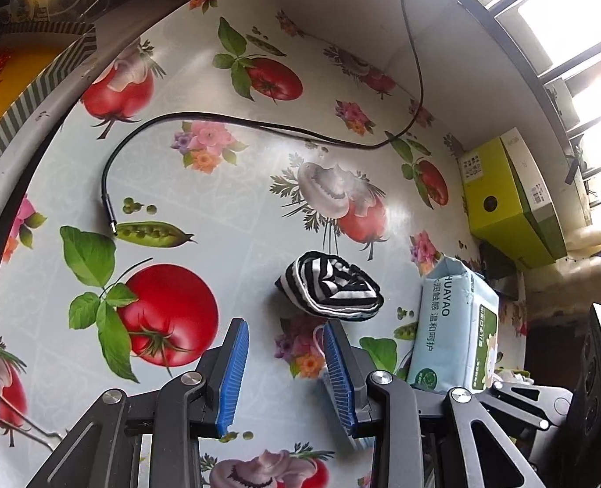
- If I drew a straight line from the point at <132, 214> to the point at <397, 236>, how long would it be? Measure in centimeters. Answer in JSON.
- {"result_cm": 24.2}
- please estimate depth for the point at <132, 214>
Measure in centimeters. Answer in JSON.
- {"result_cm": 16.0}
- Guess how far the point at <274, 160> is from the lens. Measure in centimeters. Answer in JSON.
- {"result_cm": 22.5}
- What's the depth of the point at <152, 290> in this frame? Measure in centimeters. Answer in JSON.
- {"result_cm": 15.5}
